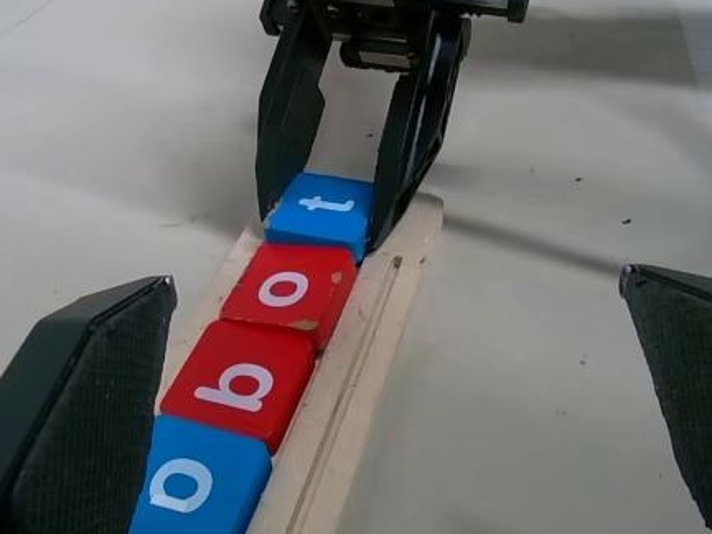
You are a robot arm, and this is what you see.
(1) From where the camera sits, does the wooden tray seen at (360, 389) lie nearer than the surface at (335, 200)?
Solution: yes
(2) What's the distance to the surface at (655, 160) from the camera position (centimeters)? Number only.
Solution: 24.0
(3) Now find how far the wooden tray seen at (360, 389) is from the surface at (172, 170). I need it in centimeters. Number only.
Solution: 12.9
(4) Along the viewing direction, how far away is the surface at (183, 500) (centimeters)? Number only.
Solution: 14.3
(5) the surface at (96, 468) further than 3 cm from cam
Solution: yes
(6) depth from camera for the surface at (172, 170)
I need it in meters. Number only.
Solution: 0.253
